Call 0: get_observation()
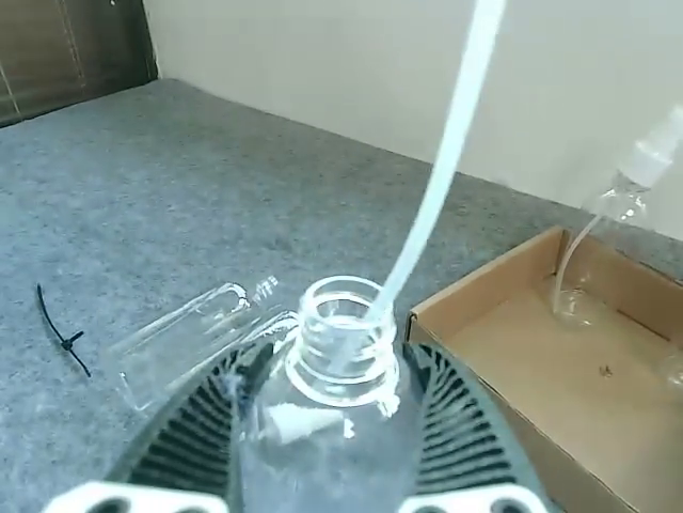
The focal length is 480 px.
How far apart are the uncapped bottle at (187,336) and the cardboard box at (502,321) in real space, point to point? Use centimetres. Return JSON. {"result_cm": 20.7}
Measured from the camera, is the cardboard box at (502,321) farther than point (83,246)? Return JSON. {"result": false}
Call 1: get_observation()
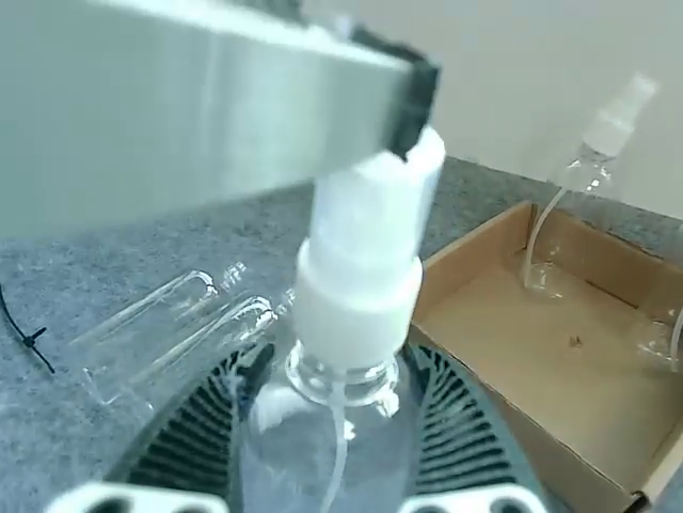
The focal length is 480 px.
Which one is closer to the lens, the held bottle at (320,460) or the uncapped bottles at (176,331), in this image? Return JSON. {"result": "held bottle"}
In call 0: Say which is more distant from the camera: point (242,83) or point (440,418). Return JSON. {"result": "point (242,83)"}
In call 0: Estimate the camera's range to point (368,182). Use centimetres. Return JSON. {"result_cm": 47.1}
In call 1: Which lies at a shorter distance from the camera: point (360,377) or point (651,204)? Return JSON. {"result": "point (360,377)"}
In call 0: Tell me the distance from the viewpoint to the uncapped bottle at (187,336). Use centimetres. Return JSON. {"result_cm": 31.1}
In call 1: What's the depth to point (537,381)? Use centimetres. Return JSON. {"result_cm": 27.2}
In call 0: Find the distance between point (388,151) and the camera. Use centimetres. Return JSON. {"result_cm": 53.0}
